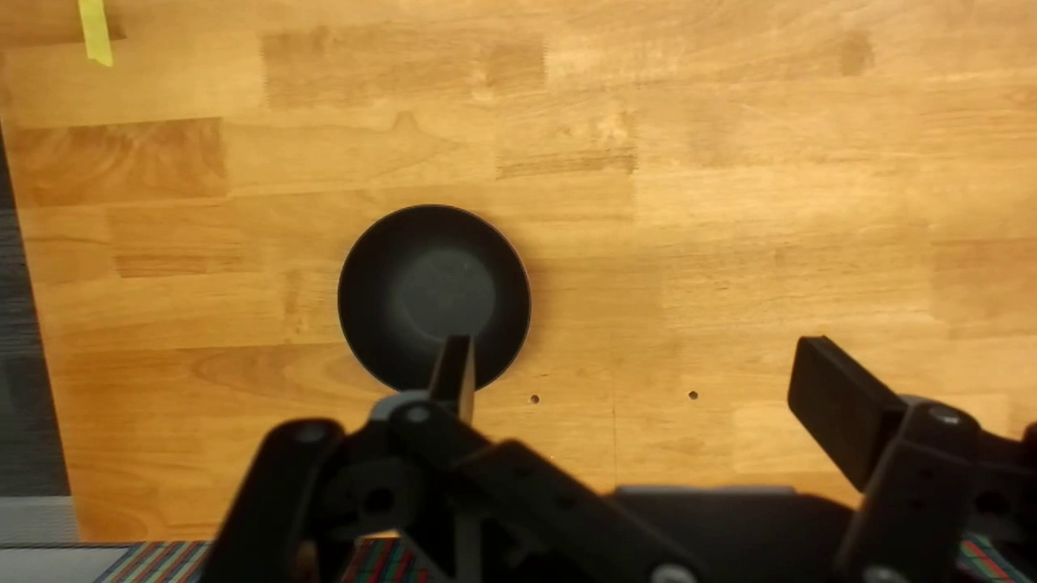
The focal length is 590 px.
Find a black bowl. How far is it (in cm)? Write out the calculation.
Pixel: (433, 284)
Edges: (338, 299), (530, 295)
Size in the image = sqrt((530 - 338)^2 + (299 - 295)^2) = 192 px
True size: about 18.1 cm
Distance = focal length * true size / size in the image = 590 * 18.1 / 192 = 55.6 cm
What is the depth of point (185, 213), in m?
0.60
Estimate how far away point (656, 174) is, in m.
0.56
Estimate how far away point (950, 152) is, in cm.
54.3
